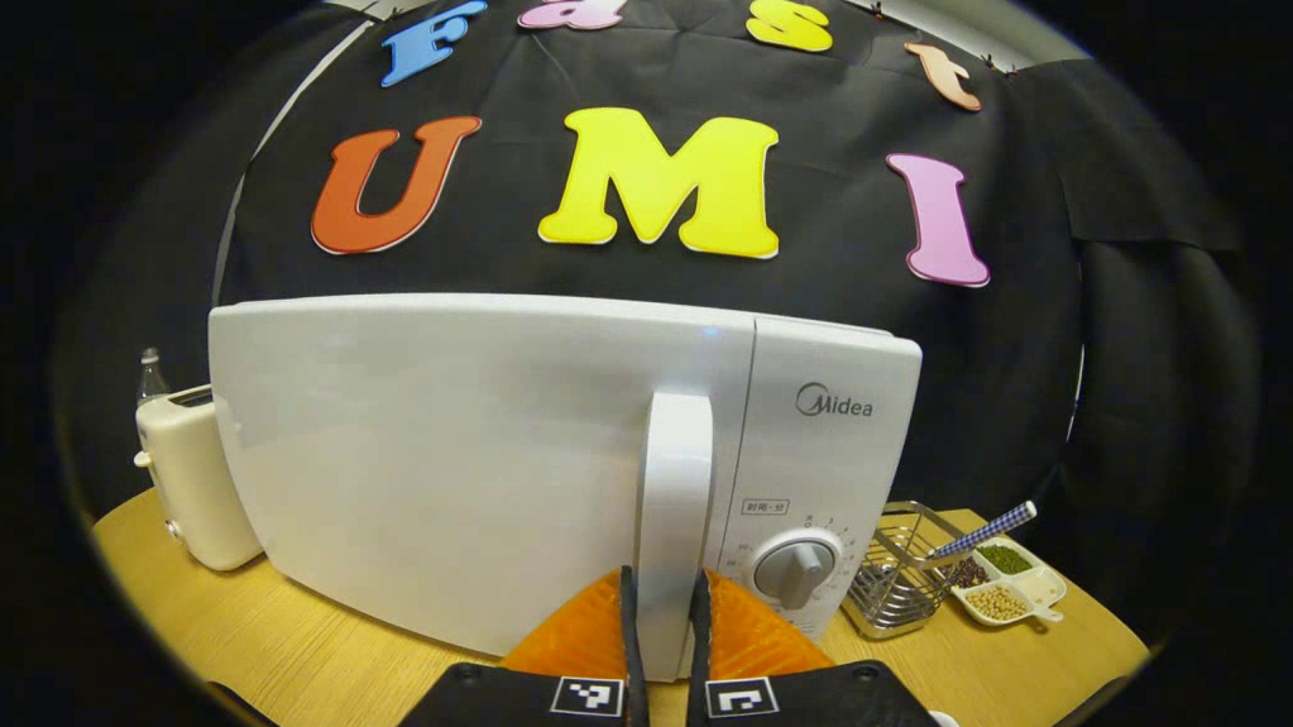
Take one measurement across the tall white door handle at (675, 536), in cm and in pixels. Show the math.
Real size ≈ 2.2 cm
Opposite edges: (637, 533), (704, 539)
Size in the image = sqrt((704 - 637)^2 + (539 - 533)^2) = 67 px
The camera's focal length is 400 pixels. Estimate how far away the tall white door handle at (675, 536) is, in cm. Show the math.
Depth = focal length * real size / size in the image = 400 * 2.2 / 67 = 13.1 cm
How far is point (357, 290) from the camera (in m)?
0.511
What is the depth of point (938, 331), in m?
0.615
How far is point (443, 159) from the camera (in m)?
0.488
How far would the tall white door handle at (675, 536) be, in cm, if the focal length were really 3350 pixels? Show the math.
Depth = focal length * real size / size in the image = 3350 * 2.2 / 67 = 110.0 cm
